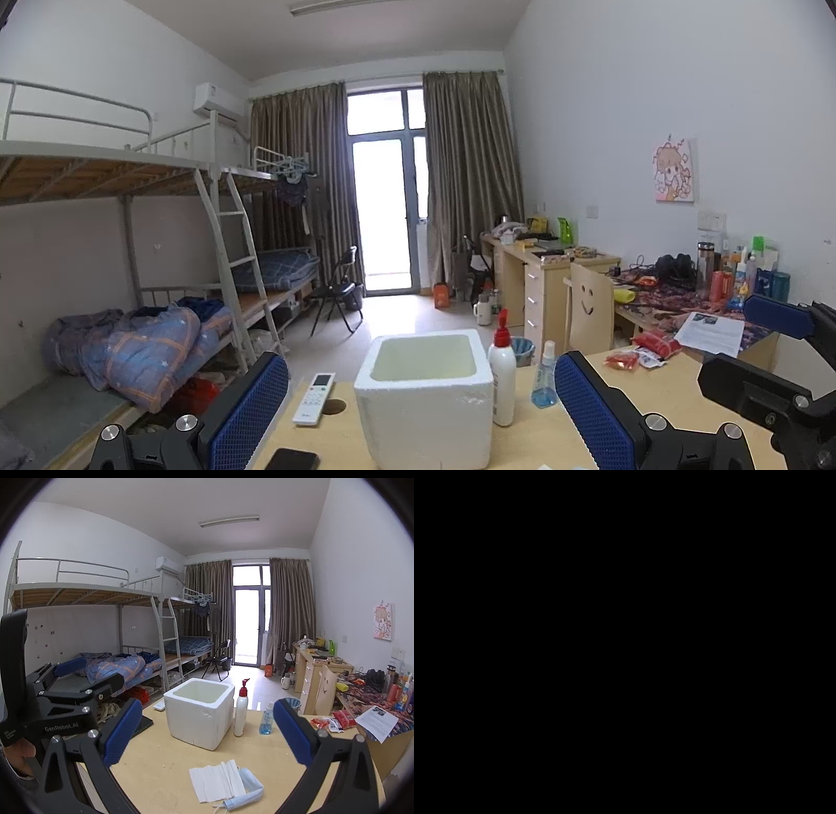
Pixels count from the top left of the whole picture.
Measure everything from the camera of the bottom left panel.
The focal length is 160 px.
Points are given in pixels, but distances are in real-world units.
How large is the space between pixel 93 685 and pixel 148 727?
0.474 m

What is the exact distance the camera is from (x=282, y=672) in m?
3.134

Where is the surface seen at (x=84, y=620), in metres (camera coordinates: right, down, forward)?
(-1.821, -0.500, 1.787)

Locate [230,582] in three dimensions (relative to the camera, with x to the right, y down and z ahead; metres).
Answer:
(0.573, -1.778, 3.608)

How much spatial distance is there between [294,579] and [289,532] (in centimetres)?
112.5

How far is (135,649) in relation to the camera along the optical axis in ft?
7.998

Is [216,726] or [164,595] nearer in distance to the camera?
[216,726]

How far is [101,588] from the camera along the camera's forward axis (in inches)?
45.31

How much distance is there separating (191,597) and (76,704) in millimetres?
3263

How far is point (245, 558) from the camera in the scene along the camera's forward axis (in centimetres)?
338.1

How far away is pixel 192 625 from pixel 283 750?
3991 millimetres

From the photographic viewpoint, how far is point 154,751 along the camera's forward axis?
39.4 centimetres

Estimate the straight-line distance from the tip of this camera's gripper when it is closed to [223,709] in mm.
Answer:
318

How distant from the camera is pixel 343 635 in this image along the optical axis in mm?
1531

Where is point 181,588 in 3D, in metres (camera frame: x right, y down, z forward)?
(-0.718, -1.777, 4.026)

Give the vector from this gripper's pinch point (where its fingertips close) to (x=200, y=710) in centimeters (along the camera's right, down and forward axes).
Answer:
(-2.0, 11.0, 26.7)

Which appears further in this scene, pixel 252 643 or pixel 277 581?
pixel 252 643

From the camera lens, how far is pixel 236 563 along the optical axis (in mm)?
3533

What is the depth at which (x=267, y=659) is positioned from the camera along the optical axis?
3514 mm

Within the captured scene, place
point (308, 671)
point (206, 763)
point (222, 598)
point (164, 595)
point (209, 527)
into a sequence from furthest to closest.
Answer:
point (222, 598) → point (209, 527) → point (164, 595) → point (308, 671) → point (206, 763)

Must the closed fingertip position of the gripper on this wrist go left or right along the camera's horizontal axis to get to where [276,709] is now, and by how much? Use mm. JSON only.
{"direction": "right", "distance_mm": 49}

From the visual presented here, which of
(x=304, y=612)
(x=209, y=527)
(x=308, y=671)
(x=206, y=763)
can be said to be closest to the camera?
(x=206, y=763)

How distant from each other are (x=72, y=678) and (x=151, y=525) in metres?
3.035

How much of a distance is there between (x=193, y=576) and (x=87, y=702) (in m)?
4.397

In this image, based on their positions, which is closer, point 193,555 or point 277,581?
point 277,581

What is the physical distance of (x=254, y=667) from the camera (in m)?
3.840

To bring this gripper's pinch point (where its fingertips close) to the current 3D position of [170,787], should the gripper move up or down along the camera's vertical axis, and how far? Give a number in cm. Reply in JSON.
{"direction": "down", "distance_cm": 28.1}
